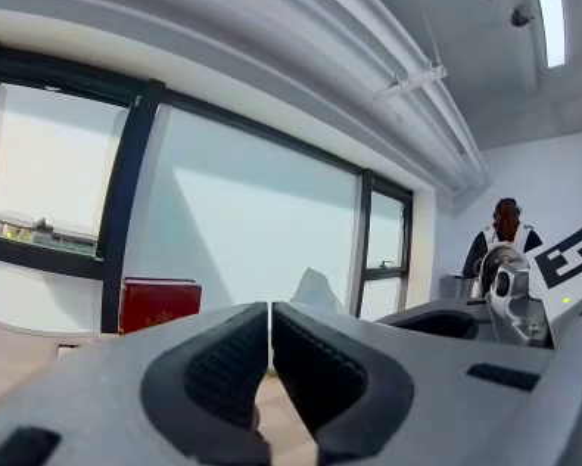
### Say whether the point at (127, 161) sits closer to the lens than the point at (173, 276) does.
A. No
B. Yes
B

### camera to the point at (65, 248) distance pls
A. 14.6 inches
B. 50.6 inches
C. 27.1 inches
C

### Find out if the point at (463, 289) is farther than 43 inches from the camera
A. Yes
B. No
A

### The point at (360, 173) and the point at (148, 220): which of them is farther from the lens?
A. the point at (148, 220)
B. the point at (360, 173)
B

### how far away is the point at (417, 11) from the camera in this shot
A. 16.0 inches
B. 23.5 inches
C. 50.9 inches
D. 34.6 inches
C

